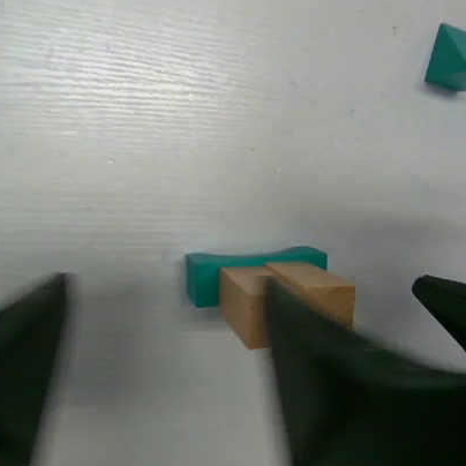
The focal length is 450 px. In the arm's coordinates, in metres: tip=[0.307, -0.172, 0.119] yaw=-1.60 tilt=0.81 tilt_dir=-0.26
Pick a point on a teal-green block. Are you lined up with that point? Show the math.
Teal-green block: pixel (461, 67)
Where the gripper would land if lowered straight down: (128, 244)
Offset right in the picture: about 0.178 m
Offset up in the picture: about 0.098 m
Picture right, in the arm's axes = (cos(yaw), sin(yaw)) = (cos(-1.60), sin(-1.60)) = (-0.029, -1.000)
Picture up, in the arm's axes = (-sin(yaw), cos(yaw)) = (1.000, -0.029)
Move = offset right * picture right + offset up * picture up = 0.178 * (-0.029, -1.000) + 0.098 * (1.000, -0.029) = (0.093, -0.181) m
Target = tip + move = (0.307, -0.172) + (0.093, -0.181) = (0.400, -0.353) m
Distance to move = sqrt(0.093^2 + (-0.181)^2) = 0.203 m
Lined up (within 0.02 m)? 0.203 >= 0.02, so no
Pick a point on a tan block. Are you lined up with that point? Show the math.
Tan block: pixel (325, 290)
Where the gripper would land if lowered straight down: (128, 244)
Offset right in the picture: about 0.076 m
Offset up in the picture: about -0.012 m
Picture right, in the arm's axes = (cos(yaw), sin(yaw)) = (cos(-1.60), sin(-1.60)) = (-0.029, -1.000)
Picture up, in the arm's axes = (-sin(yaw), cos(yaw)) = (1.000, -0.029)
Move = offset right * picture right + offset up * picture up = 0.076 * (-0.029, -1.000) + (-0.012) * (1.000, -0.029) = (-0.014, -0.076) m
Target = tip + move = (0.307, -0.172) + (-0.014, -0.076) = (0.293, -0.248) m
Distance to move = sqrt((-0.014)^2 + (-0.076)^2) = 0.077 m
Lined up (within 0.02 m)? 0.077 >= 0.02, so no
